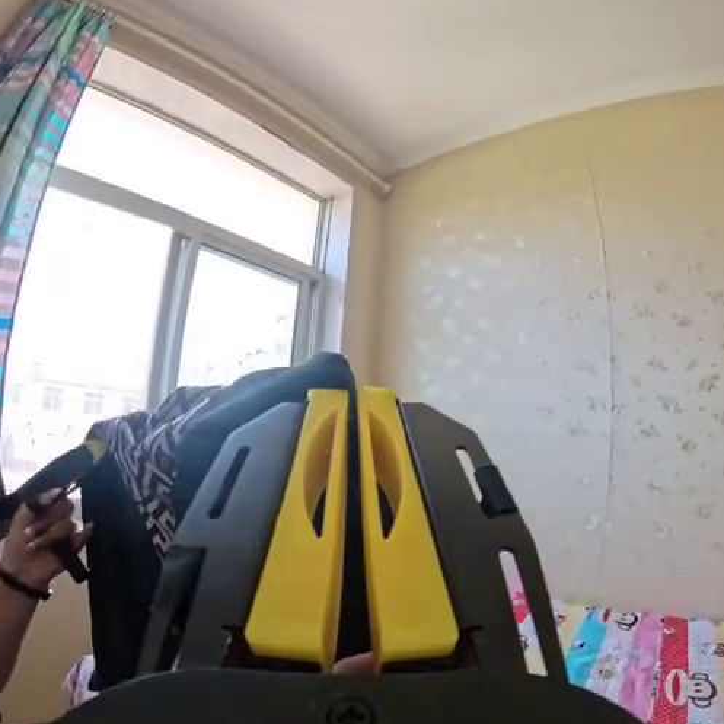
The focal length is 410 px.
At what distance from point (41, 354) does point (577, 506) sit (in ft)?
7.422

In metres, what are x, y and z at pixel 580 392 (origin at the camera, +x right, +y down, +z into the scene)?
(0.959, 0.117, 1.647)

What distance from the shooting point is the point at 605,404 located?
5.141 ft

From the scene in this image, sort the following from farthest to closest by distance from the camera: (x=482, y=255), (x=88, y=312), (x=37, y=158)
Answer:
(x=482, y=255)
(x=88, y=312)
(x=37, y=158)

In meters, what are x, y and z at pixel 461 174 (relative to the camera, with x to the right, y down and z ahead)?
(0.589, -1.122, 2.276)

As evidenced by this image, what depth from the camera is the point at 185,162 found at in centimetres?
190.2

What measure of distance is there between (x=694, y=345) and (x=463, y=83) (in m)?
1.702

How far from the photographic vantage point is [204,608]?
5.7 cm

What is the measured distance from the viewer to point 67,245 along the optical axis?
1.395m

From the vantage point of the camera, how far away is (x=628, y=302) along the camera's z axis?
5.140ft

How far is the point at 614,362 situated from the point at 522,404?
46.3 centimetres

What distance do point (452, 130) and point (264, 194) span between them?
119.4 centimetres

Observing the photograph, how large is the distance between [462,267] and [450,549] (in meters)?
2.236

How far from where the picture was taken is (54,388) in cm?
128.9

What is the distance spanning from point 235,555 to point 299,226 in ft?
8.493

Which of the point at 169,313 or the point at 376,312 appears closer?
the point at 169,313

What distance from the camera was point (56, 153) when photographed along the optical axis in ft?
3.601

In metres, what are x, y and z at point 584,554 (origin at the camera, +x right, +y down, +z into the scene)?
(0.965, 0.796, 1.473)

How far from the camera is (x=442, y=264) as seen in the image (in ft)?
7.433

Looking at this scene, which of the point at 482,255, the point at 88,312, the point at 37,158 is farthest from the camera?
the point at 482,255

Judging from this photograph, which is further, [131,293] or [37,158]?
[131,293]

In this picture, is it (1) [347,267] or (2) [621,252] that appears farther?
(1) [347,267]

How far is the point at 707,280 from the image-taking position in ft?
4.406
